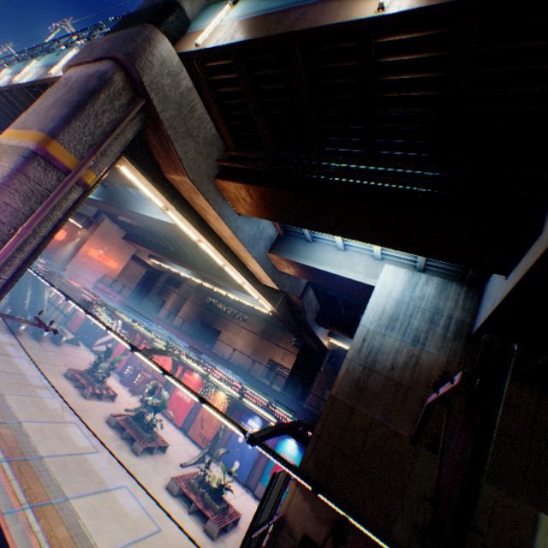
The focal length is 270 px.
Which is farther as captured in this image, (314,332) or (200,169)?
(314,332)

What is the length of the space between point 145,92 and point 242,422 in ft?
75.6

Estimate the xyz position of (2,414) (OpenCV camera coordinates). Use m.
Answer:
(-14.36, 7.47, 14.52)

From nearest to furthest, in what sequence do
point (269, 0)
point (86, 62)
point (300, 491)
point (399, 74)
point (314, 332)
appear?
point (399, 74) < point (269, 0) < point (86, 62) < point (300, 491) < point (314, 332)

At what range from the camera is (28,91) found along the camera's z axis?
50.1ft

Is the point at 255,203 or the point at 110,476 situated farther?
the point at 110,476

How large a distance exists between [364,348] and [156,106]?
428 inches

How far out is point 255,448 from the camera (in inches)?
846

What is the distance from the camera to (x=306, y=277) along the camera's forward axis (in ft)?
50.5

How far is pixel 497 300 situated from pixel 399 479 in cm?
628

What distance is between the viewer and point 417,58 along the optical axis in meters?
5.54

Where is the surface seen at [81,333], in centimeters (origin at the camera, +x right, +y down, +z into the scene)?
(-2434, 753, 3469)

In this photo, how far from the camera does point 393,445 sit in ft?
30.0

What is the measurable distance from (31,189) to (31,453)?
1359 cm

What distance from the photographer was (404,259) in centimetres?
1194

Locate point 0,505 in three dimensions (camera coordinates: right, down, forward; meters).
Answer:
(-9.99, 8.46, 10.01)

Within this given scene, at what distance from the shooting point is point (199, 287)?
5928cm

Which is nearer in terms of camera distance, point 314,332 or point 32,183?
point 32,183

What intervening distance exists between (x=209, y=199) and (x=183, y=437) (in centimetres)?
2184

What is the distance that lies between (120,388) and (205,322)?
100 feet

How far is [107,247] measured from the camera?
38.3 m

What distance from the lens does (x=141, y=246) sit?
3766 cm

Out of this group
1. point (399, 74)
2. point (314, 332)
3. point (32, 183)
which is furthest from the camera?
point (314, 332)
